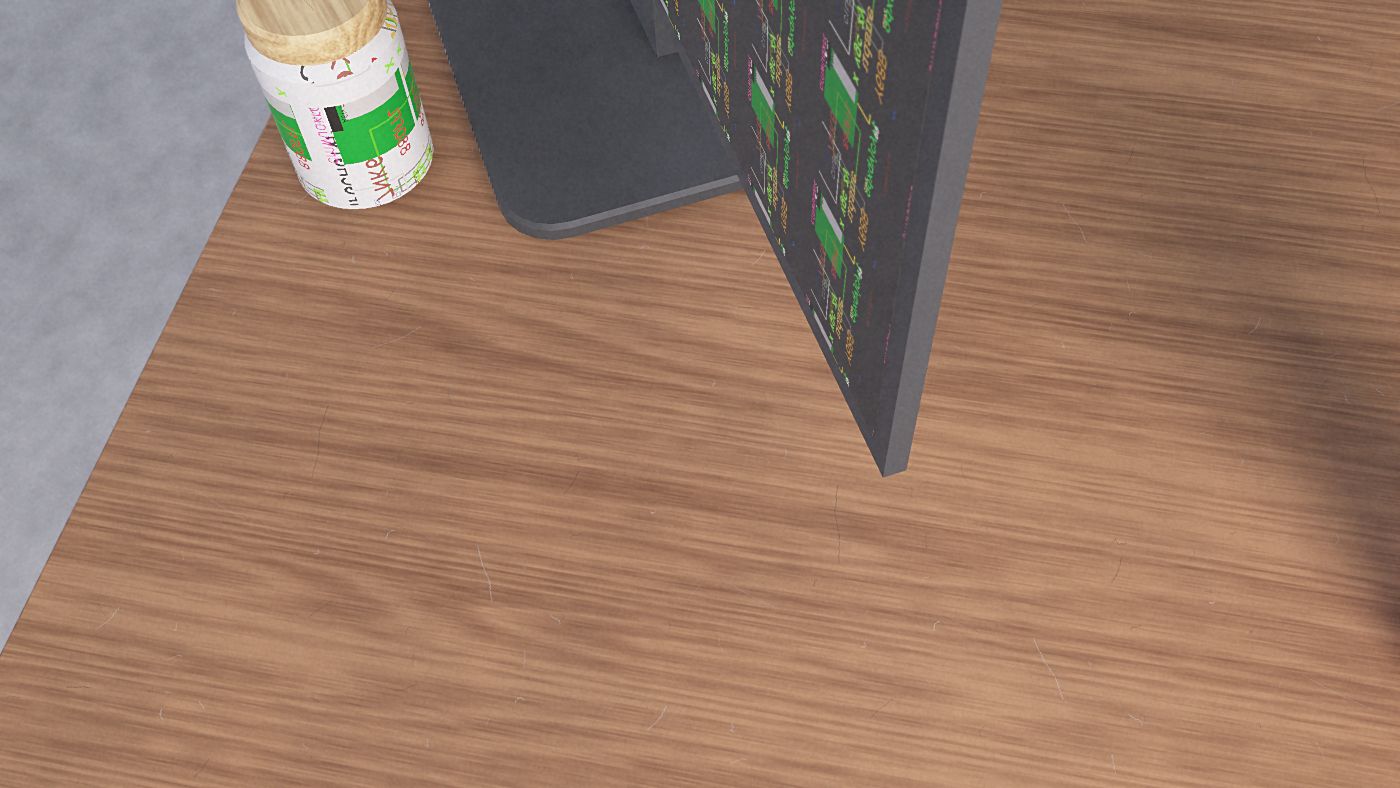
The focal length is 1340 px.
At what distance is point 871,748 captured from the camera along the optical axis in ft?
1.478

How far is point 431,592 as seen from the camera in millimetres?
486

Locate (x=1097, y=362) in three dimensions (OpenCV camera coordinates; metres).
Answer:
(0.158, -0.012, 0.532)

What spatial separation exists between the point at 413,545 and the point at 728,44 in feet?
0.700

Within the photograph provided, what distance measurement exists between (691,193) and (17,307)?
141.0 centimetres

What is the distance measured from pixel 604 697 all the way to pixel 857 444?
137 mm

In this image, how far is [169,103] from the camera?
1.883m

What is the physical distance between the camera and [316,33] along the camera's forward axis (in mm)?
503

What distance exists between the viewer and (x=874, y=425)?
0.411m

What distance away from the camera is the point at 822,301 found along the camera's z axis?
1.401ft

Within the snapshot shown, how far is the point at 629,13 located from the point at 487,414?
222mm

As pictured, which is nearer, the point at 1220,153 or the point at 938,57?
the point at 938,57

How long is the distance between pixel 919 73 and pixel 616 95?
1.078ft

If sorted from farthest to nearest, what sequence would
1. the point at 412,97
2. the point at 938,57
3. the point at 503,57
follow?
the point at 503,57 > the point at 412,97 > the point at 938,57

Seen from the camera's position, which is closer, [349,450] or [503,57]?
[349,450]

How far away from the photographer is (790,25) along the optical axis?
1.228 ft

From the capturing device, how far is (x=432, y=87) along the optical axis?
2.052 feet

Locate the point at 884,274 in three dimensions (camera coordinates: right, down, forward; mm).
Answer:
(49, -32, 359)

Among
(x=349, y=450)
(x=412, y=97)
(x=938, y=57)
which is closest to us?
(x=938, y=57)

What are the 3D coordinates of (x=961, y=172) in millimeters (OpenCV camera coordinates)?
(60, -50, 306)

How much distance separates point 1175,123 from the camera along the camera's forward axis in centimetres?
60.0

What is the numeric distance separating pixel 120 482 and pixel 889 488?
293 mm
